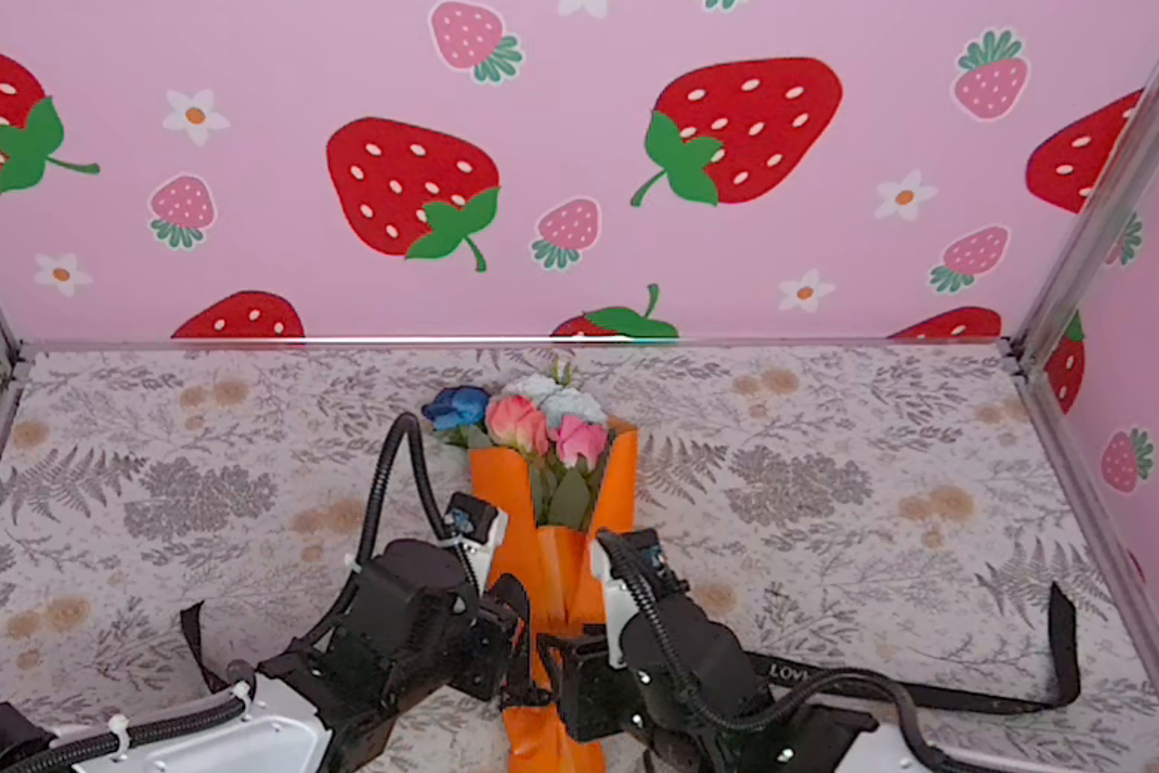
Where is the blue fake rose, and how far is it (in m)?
(462, 403), 1.119 m
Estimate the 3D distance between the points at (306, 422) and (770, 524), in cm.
49.7
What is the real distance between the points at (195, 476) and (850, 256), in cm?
75.0
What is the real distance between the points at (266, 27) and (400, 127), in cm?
16.3
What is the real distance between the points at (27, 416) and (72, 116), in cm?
32.8
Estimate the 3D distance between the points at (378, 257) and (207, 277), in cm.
19.0
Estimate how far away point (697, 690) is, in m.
0.627
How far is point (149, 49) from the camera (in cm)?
101.0
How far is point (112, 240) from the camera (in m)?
1.172
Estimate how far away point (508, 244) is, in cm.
118.3
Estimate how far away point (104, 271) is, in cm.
120.6
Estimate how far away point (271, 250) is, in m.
1.185
